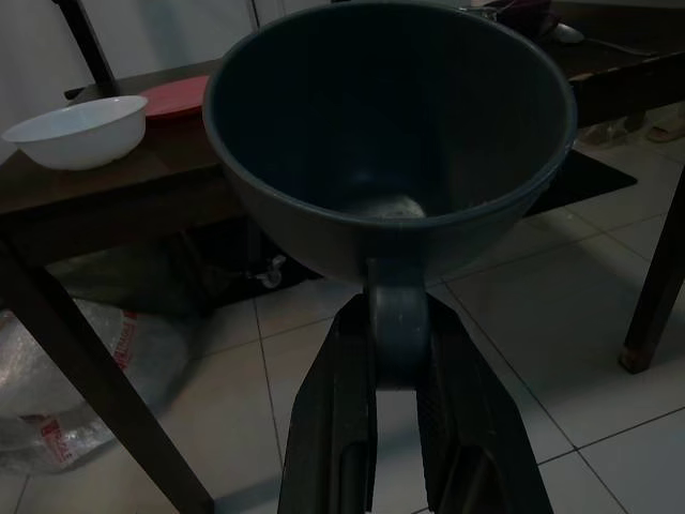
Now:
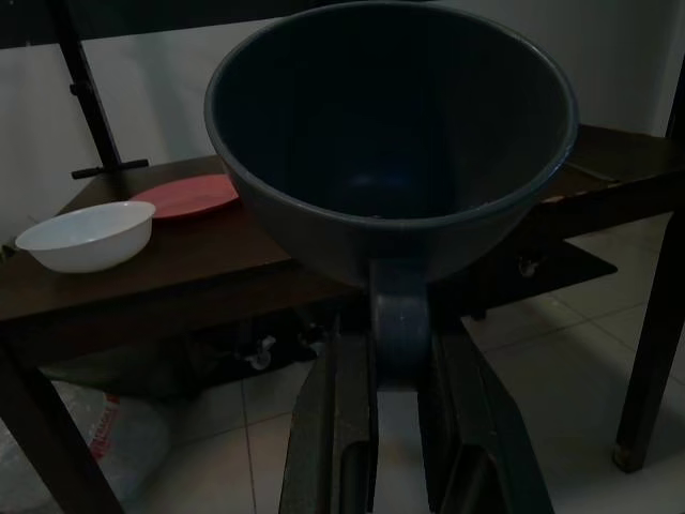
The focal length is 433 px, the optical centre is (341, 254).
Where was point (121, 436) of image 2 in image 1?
[140, 349]
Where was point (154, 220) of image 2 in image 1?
[148, 117]
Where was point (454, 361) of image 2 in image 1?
on the gripper
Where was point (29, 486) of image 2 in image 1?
[59, 392]
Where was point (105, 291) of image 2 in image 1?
[101, 184]
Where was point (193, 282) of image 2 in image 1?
[192, 172]
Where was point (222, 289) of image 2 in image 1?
[223, 180]
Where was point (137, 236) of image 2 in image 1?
[130, 131]
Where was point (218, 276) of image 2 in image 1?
[219, 166]
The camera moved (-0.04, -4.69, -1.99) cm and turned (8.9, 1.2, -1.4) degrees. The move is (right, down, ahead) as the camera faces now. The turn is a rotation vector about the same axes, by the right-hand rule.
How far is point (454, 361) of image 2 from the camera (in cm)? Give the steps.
Same point in image 1: it moves with the camera, so can't triangulate
Estimated depth ≈ 7.9 cm
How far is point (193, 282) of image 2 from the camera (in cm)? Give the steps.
Same point in image 1: (192, 172)
Lens distortion: small
Corrected for the turn = (192, 172) rotated by (-8.9, -1.2, 1.4) degrees = (186, 236)
Parallax in y = 236 − 282 = -46 px
Pixels from centre = 236 − 254 = -18 px
Depth = (focal length × move down − pixels from centre × move ahead) / parallax = (433 × (-4.69) − (-18) × (-1.99)) / (-46) = (-2030.77 − 35.82) / (-46) = -2066.59 / (-46) = 44.9 cm
